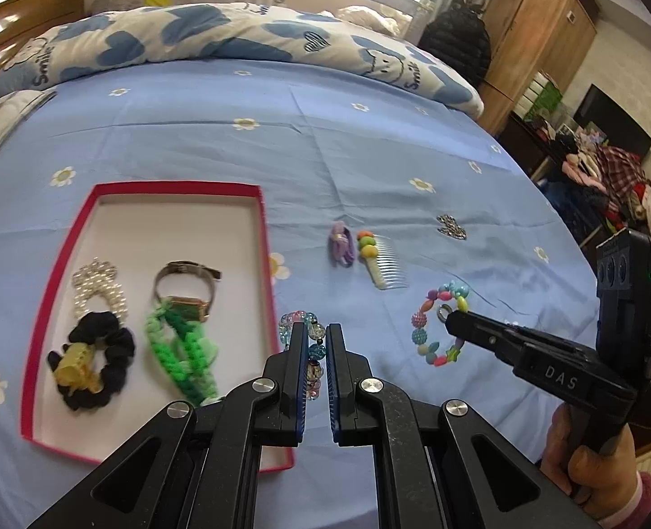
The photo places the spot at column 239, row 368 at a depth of 20cm.
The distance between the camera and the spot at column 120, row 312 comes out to 19cm.
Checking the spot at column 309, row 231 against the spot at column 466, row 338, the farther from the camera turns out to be the spot at column 309, row 231.
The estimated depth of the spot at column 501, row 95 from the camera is 158cm.
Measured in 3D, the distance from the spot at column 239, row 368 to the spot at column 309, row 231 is 18cm.
